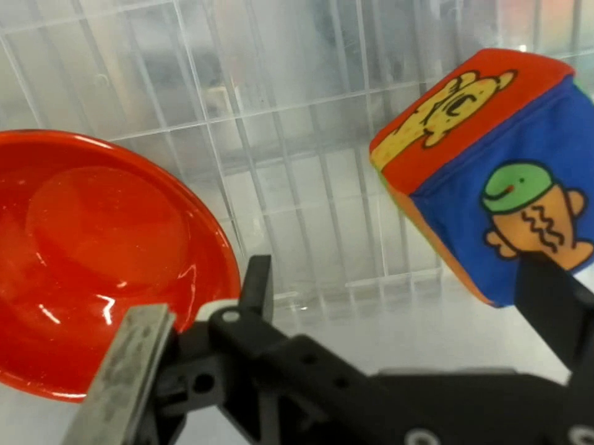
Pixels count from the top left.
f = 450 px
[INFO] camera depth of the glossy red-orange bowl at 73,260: 0.278 m
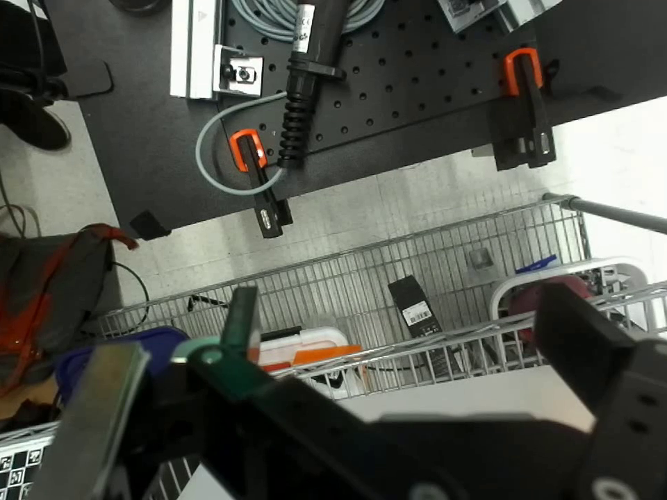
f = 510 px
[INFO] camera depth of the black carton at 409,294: 1.191 m
